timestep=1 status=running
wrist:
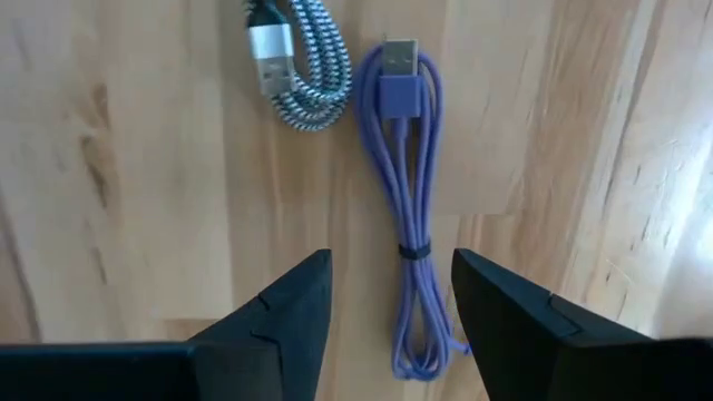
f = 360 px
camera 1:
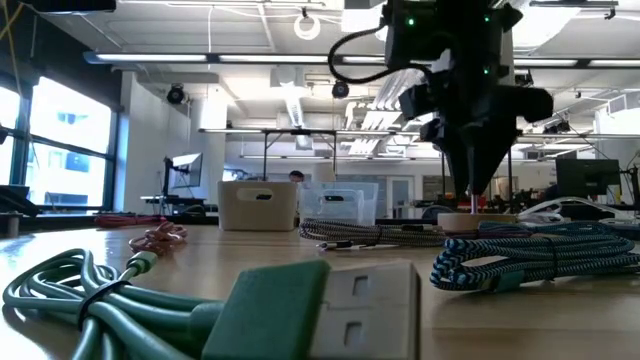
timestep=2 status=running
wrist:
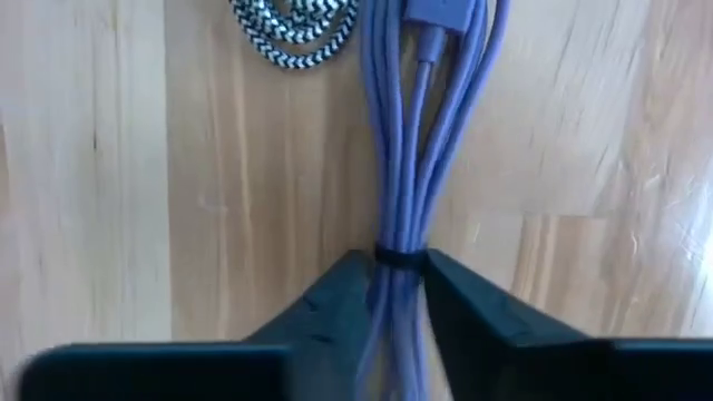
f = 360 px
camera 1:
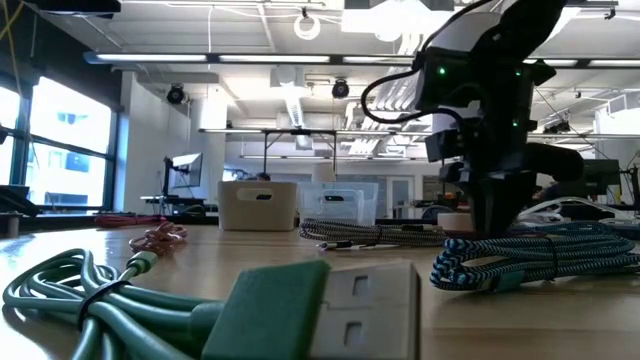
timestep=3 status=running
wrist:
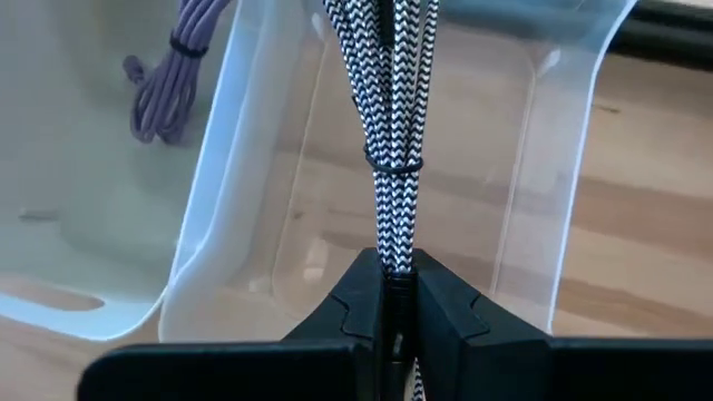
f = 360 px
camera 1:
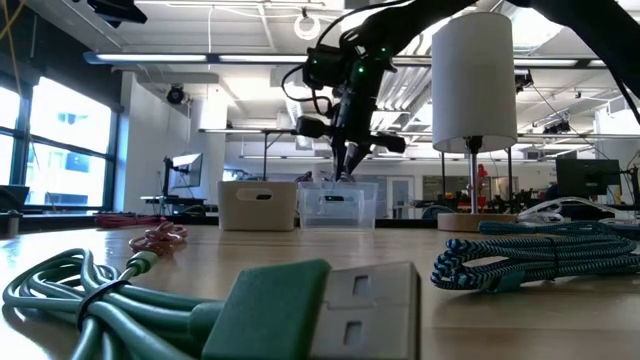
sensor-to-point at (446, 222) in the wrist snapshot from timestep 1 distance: 16.1 centimetres
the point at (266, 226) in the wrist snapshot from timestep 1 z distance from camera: 15.4 centimetres
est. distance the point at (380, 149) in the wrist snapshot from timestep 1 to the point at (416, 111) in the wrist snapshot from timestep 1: 1.9 centimetres
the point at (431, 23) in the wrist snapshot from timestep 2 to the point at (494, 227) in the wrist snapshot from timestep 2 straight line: 4.7 centimetres
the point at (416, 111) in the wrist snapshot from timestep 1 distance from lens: 13.1 centimetres
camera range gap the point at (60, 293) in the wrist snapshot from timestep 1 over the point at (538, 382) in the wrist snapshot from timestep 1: 9.0 centimetres
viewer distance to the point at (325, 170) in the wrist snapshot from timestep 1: 14.9 centimetres
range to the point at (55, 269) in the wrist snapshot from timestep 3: 21.8 centimetres
